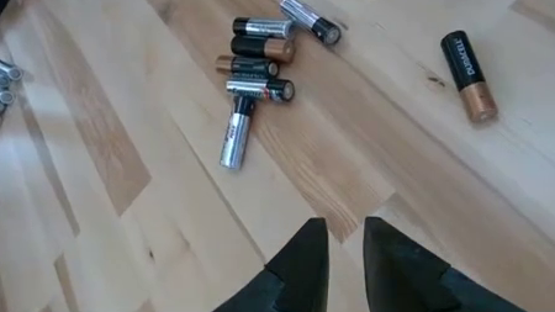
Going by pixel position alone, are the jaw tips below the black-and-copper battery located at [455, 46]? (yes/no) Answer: yes
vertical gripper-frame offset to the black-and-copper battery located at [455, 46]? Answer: up 4.4 centimetres
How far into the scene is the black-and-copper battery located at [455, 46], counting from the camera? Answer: approx. 20.6 centimetres
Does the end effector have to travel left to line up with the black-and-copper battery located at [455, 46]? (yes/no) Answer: no
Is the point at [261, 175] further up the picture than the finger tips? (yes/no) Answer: yes
